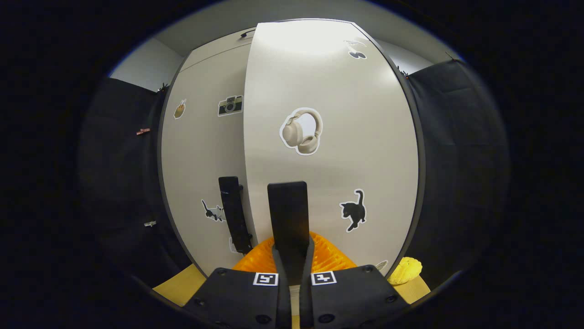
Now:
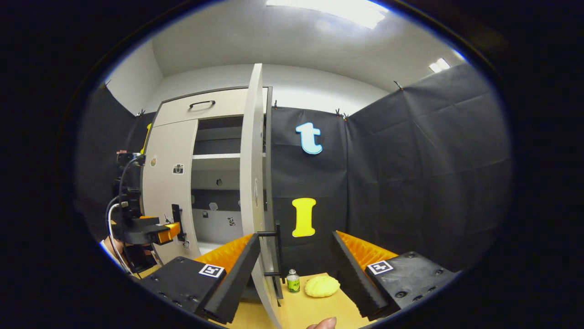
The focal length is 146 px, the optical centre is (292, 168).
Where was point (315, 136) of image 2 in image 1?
hidden
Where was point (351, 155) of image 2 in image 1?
[422, 114]
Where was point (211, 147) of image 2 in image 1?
hidden
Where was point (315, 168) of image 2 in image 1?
hidden
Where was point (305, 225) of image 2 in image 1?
hidden
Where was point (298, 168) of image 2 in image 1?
hidden
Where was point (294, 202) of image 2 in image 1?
hidden
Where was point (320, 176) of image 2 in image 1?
hidden
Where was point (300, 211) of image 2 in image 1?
hidden
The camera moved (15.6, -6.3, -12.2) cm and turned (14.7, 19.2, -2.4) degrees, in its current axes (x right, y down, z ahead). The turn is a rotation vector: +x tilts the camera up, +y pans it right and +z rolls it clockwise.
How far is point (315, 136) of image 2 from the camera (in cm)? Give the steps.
In image 1: hidden, so can't triangulate
Depth by eye ≈ 107.9 cm
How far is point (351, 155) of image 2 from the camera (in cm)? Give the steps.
In image 1: (422, 114)
Lens distortion: too large to triangulate
Depth by eye ≈ 106.9 cm
